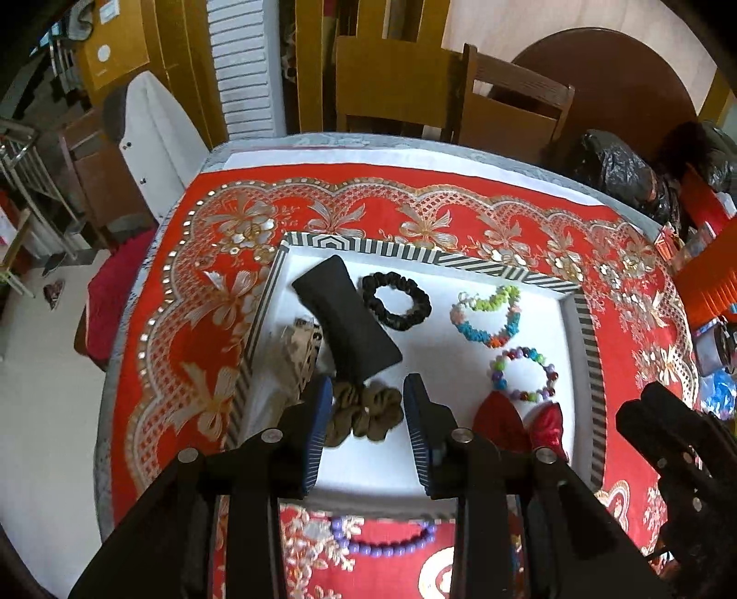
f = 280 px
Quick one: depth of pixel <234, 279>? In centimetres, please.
It's about 27.0 cm away.
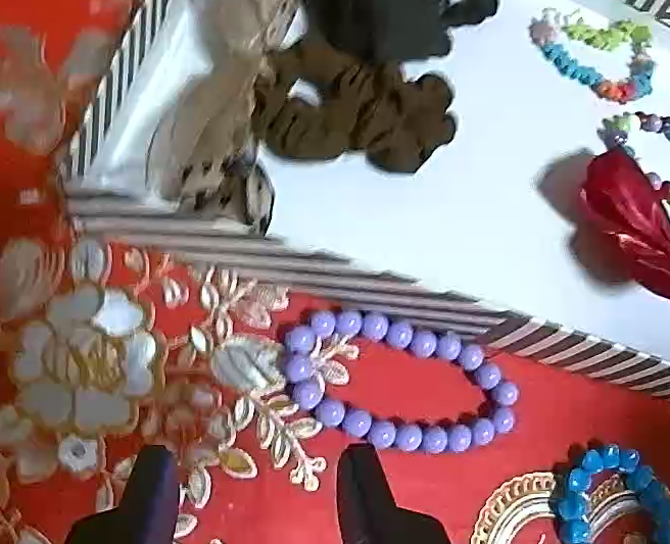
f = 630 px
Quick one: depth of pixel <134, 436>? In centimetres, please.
It's about 18.6 cm away.
